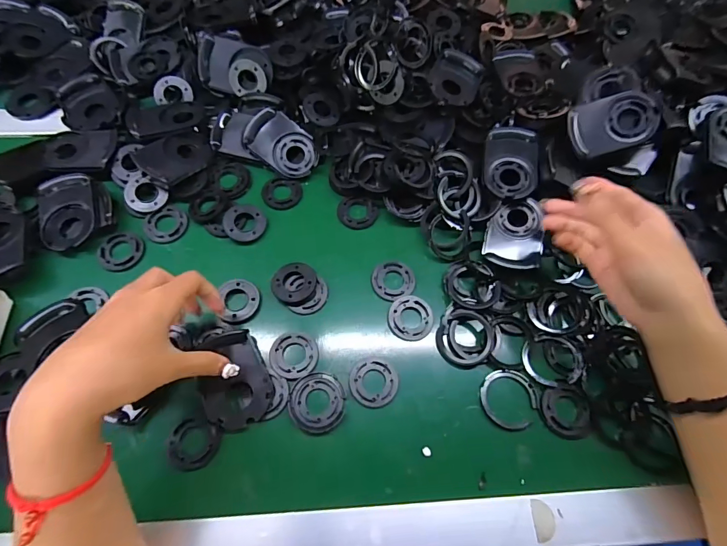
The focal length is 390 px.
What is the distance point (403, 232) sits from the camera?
45.8 centimetres

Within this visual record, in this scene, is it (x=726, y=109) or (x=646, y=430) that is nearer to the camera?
(x=646, y=430)

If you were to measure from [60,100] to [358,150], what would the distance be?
14.39 inches

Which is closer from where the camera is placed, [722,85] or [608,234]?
[608,234]

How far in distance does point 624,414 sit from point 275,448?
30.8cm

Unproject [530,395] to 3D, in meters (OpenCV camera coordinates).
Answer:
(0.152, 0.112, 0.352)

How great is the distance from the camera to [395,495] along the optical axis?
0.316 m

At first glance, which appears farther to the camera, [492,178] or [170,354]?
[492,178]

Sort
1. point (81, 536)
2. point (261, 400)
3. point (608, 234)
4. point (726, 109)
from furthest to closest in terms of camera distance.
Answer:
point (726, 109), point (261, 400), point (608, 234), point (81, 536)

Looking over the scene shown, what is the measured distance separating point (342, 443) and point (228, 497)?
98mm

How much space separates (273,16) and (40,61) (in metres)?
0.294

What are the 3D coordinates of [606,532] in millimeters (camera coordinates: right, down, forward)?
(193, 205, 307)

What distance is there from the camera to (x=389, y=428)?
33.6 centimetres

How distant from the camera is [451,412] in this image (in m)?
0.344

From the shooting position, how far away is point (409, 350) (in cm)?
36.7

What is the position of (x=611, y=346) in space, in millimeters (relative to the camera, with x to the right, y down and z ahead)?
(238, 70, 370)

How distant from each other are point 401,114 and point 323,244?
17.3 centimetres

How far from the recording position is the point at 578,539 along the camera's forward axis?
303 millimetres

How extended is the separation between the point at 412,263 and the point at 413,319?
0.257 ft

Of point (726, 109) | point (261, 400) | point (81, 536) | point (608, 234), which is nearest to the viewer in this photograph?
point (81, 536)

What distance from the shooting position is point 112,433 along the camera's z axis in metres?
0.320

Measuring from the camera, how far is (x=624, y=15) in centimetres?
48.2

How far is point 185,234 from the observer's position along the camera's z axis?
1.351 ft
